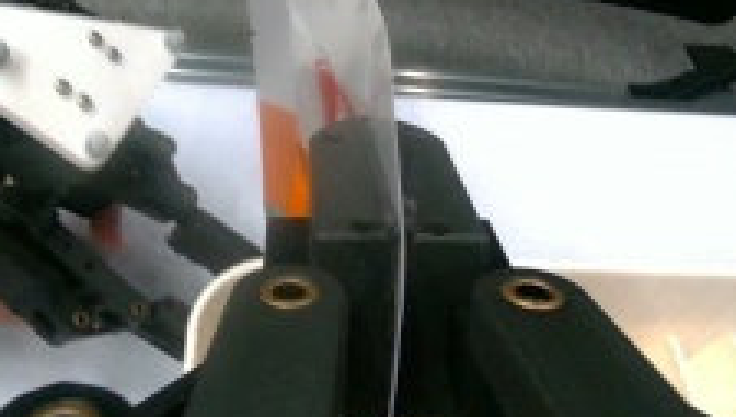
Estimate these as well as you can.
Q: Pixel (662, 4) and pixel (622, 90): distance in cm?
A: About 16.8 centimeters.
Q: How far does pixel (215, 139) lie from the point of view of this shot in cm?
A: About 36.2 centimeters.
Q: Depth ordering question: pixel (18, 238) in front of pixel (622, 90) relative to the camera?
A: Yes.
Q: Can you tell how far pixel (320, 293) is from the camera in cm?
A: About 7.3 centimeters.
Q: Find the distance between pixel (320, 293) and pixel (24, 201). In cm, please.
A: About 18.1 centimeters.
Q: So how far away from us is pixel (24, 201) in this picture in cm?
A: About 22.0 centimeters.
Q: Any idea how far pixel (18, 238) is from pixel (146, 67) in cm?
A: About 7.1 centimeters.
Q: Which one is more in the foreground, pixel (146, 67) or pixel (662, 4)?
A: Pixel (146, 67).
